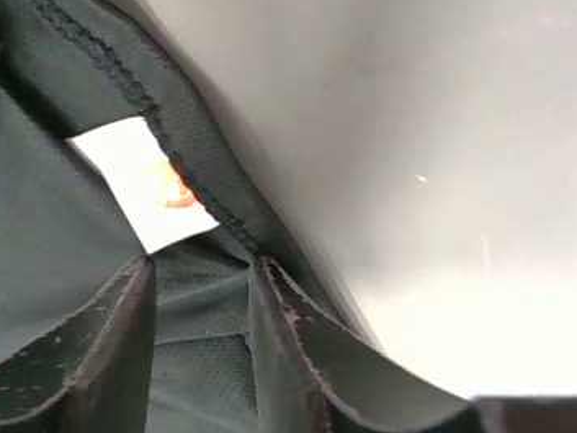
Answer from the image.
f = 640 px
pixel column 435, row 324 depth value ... 151 millimetres
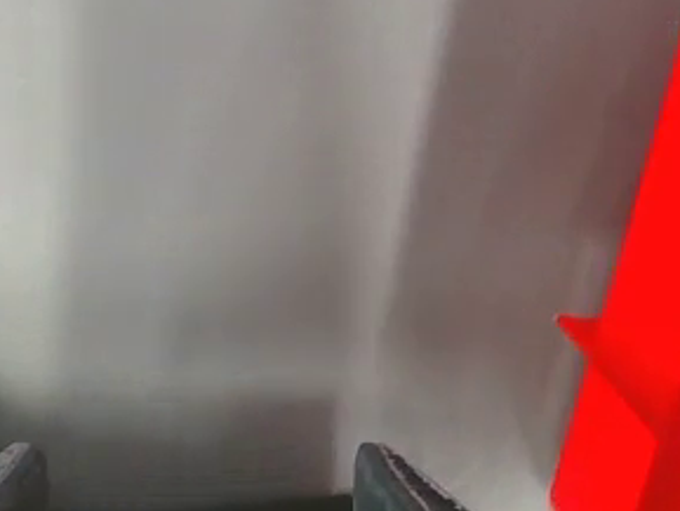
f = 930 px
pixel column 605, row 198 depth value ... 169 millimetres
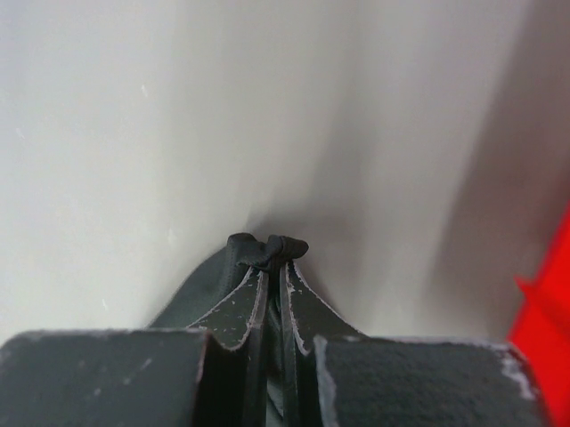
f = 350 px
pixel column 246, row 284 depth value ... 109 millimetres
